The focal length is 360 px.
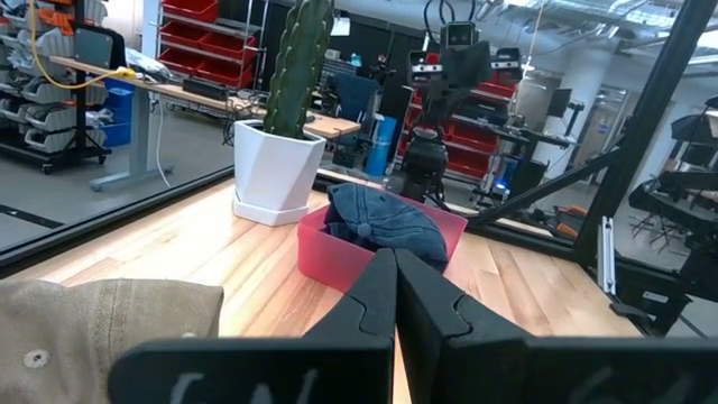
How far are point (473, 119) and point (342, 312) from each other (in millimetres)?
4714

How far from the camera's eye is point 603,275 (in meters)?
0.66

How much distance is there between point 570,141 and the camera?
12.640 feet

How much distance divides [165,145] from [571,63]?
4.68 m

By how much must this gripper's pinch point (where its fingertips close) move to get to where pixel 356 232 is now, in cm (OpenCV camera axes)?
(-1.7, 1.4, 33.1)

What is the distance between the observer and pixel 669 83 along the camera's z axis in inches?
24.69

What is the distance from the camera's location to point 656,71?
0.64m

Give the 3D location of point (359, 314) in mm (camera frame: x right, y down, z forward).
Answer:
(0, 20, 66)

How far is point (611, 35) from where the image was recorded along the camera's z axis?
426.2 cm

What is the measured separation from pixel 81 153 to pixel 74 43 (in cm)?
83.5

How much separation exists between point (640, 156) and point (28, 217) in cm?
269.0

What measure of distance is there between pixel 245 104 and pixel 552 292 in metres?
1.98

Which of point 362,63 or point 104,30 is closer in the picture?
point 104,30

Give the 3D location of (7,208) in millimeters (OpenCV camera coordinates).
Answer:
(-1974, 16, 2001)

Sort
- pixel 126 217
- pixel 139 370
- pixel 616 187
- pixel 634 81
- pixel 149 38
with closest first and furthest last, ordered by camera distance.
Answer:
pixel 139 370
pixel 126 217
pixel 616 187
pixel 634 81
pixel 149 38

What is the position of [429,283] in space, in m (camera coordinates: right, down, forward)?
(0.015, 0.017, 0.081)

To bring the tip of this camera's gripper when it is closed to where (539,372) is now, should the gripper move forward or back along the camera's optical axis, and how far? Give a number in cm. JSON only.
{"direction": "back", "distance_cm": 7.4}

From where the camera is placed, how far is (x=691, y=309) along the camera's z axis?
72.9 centimetres

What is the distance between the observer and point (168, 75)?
237.1cm

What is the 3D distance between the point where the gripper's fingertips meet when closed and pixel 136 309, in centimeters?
14.5

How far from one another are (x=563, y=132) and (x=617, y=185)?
374.2 centimetres

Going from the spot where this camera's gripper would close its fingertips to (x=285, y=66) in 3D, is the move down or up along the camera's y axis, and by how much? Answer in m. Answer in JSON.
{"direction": "up", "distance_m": 0.218}

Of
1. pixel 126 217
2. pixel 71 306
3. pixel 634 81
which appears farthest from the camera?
pixel 634 81

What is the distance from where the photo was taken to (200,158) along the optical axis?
344.1 cm

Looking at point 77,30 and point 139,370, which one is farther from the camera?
point 77,30

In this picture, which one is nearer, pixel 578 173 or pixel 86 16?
pixel 578 173

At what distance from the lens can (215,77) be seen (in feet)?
15.94
